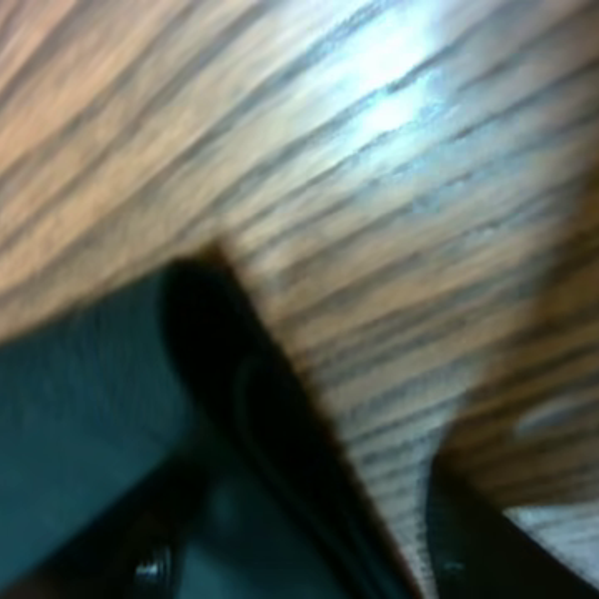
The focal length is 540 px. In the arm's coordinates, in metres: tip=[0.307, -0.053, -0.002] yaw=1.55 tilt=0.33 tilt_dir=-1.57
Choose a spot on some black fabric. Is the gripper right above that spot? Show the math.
Black fabric: at (130, 423)
Going straight down, the gripper lands at: (304, 485)
Offset right in the image ~ -0.035 m
Offset up in the image ~ 0.005 m
Image right, in the arm's axes = (cos(yaw), sin(yaw)) = (cos(1.55), sin(1.55)) = (0.021, 1.000)
Image up, in the arm's axes = (-sin(yaw), cos(yaw)) = (-1.000, 0.021)
Move = offset right * image right + offset up * image up = -0.035 * (0.021, 1.000) + 0.005 * (-1.000, 0.021) = (-0.006, -0.035) m
New position = tip + move = (0.307, -0.053) + (-0.006, -0.035) = (0.301, -0.088) m
Length of the move = sqrt((-0.006)**2 + (-0.035)**2) = 0.036 m
Lined up (within 0.02 m)? 0.036 >= 0.02, so no
